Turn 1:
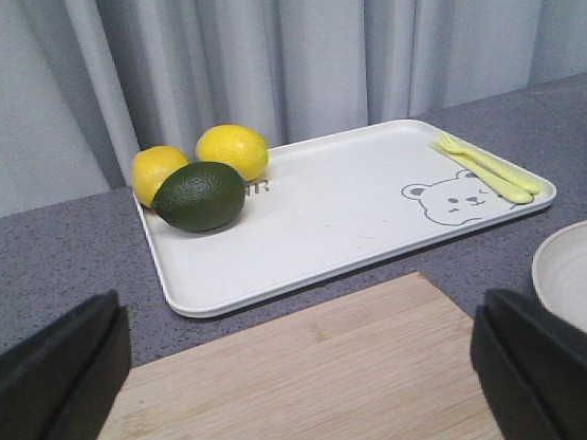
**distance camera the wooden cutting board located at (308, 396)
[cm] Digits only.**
30.5

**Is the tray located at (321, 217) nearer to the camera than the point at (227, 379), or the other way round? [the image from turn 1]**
point at (227, 379)

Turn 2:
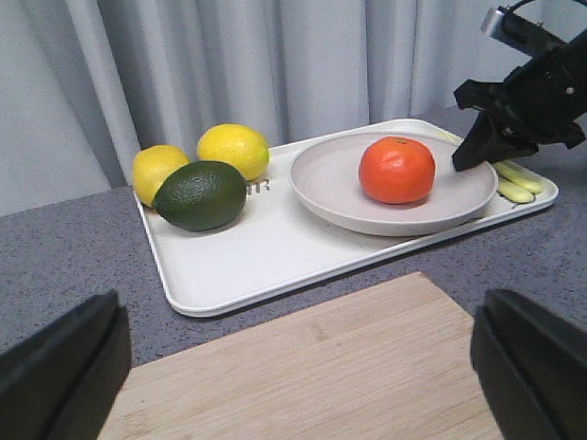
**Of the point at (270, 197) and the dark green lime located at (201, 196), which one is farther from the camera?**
point at (270, 197)

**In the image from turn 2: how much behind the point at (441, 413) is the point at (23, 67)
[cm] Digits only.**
22.6

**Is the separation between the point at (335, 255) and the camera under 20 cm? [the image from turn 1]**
no

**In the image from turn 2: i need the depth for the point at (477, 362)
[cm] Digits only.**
10.3

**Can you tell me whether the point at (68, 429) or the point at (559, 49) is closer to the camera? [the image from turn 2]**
point at (68, 429)

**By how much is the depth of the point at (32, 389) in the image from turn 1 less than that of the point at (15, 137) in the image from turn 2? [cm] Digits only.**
46.4

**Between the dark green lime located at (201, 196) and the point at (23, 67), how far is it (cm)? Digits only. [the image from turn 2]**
23.0

